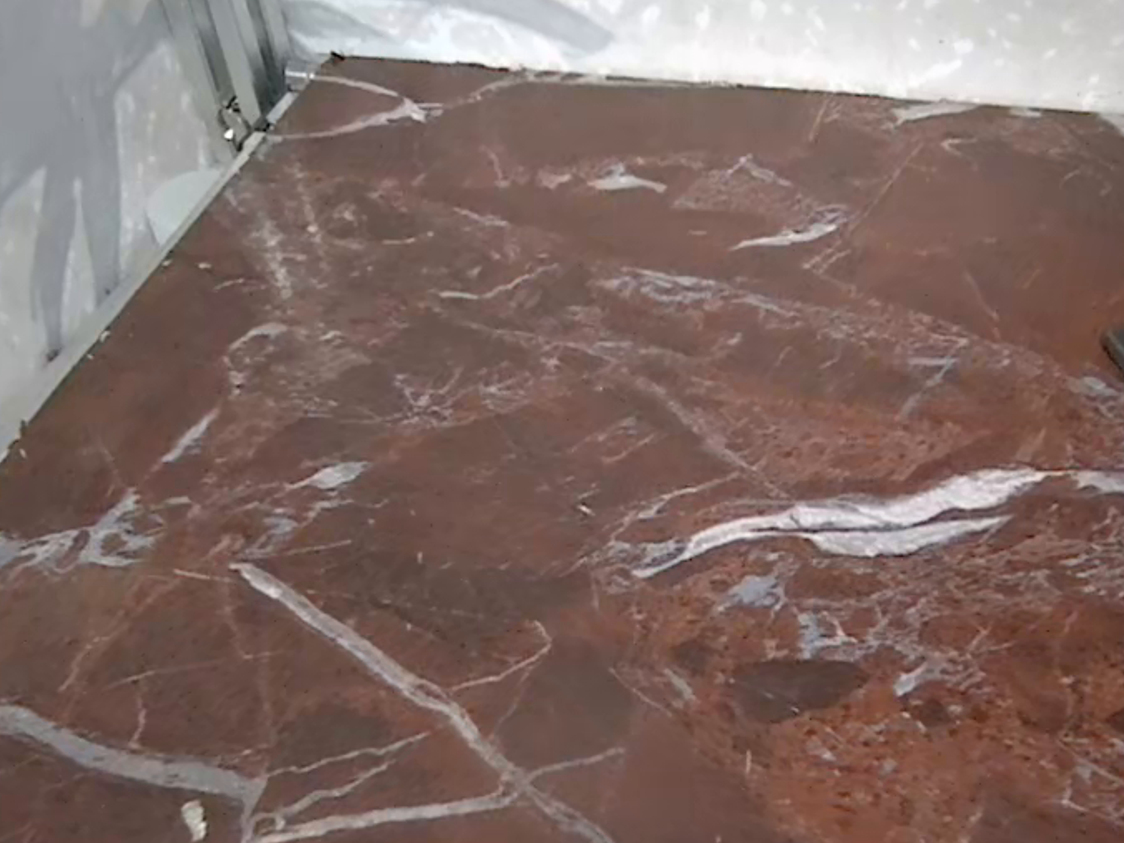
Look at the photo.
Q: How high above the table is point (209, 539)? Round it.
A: 0 centimetres
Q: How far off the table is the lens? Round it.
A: 19 centimetres
